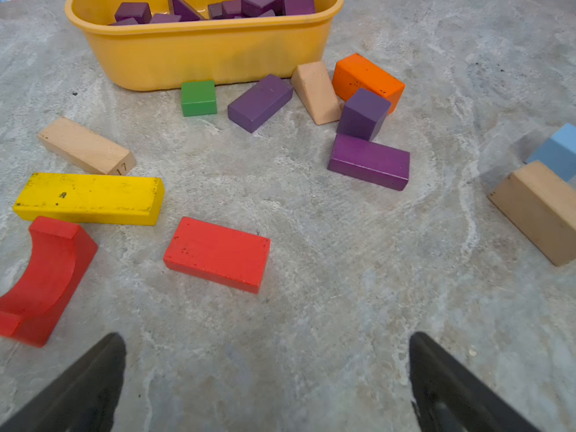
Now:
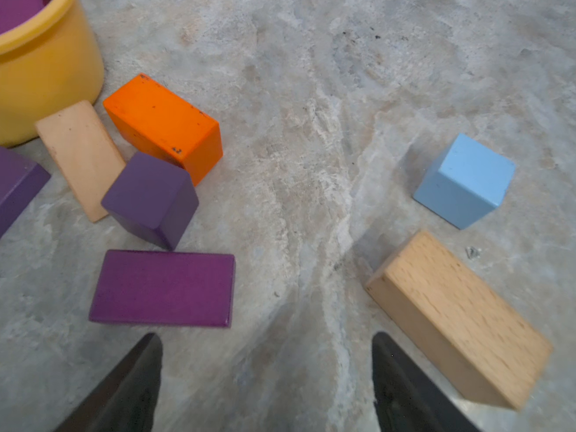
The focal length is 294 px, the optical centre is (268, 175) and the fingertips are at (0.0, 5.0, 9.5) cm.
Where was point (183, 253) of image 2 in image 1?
[379, 145]
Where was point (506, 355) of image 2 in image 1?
out of view
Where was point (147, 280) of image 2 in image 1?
[361, 150]
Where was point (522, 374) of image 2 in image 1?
out of view
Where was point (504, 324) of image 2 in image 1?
out of view
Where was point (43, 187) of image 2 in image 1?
[287, 102]
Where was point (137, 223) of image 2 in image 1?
[364, 117]
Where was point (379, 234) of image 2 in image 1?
[499, 174]
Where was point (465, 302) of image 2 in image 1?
[564, 197]
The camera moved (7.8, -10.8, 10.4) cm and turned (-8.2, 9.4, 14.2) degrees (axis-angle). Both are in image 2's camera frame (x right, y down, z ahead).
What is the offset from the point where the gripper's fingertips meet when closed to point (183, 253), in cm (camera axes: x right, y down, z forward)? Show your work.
In image 1: (379, 145)
Lens distortion: small
Without the rotation = (379, 145) rotated by (8.2, -9.4, -14.2) degrees = (314, 84)
Parallax in y = 84 − 253 = -169 px
Pixels from centre = 84 − 175 = -91 px
Depth = (focal length × move down − pixels from centre × move ahead) / parallax = (294 × (-10.8) − (-91) × 10.4) / (-169) = (-3175.2 − (-946.4)) / (-169) = -2228.8 / (-169) = 13.2 cm
Right of the camera ≈ -3.8 cm
Down from the camera ≈ 3.3 cm
Offset = (right, down, depth) − fingertips = (-3.8, 3.3, 13.2) − (0.0, 5.0, 9.5) = (-3.8, -1.7, 3.7) cm
Between the fingers? no
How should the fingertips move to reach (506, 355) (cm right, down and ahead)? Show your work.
In image 1: out of view, so can't triangulate
Depth by eye ≈ 10.8 cm
Right of the camera ≈ 8.8 cm
Down from the camera ≈ 6.2 cm
Offset = (right, down, depth) − fingertips = (8.8, 6.2, 10.8) − (0.0, 5.0, 9.5) = (8.8, 1.2, 1.3) cm
Between the fingers? no
